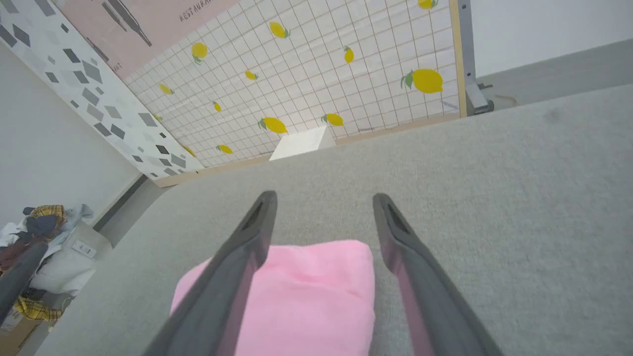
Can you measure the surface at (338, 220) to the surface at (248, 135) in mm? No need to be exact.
around 915 mm
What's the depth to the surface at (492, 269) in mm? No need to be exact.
around 176 mm
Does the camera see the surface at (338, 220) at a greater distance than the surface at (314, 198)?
no
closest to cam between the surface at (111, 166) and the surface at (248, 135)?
the surface at (248, 135)
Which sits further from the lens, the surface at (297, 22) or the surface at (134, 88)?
the surface at (134, 88)
